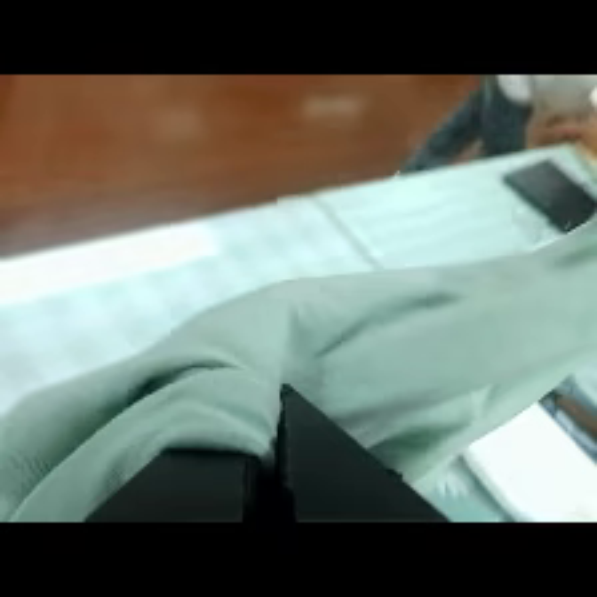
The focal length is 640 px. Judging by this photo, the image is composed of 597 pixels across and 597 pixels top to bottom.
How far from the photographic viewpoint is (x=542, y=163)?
174.3cm

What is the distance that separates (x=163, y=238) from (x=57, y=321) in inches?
9.19

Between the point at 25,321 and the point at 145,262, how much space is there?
20.0 centimetres

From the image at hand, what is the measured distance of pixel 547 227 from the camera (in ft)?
5.030

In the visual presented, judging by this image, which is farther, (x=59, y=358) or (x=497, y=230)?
(x=497, y=230)

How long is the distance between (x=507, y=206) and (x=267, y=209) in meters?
0.692

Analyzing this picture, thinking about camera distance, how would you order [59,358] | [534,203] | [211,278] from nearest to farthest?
[59,358] < [211,278] < [534,203]

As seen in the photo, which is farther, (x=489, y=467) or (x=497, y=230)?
(x=497, y=230)

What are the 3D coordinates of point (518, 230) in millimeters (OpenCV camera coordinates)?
(549, -179, 1461)

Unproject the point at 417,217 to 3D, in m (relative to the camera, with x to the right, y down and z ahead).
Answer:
(0.285, -0.188, 1.311)

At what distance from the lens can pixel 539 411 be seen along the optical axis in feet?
3.367

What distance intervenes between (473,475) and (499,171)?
974 millimetres

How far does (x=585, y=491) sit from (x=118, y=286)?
0.738 metres

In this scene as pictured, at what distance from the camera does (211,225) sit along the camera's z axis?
103.0 cm

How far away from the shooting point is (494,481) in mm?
887

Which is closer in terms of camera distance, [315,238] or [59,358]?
[59,358]

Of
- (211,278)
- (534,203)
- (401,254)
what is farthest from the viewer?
(534,203)

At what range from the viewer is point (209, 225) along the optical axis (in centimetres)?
102.7

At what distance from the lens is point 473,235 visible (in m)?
1.360

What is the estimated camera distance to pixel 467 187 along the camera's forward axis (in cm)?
149.1

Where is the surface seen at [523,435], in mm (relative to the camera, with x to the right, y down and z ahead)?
(373, 193, 972)

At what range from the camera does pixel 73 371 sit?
75.4 cm

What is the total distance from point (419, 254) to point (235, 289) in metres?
0.434
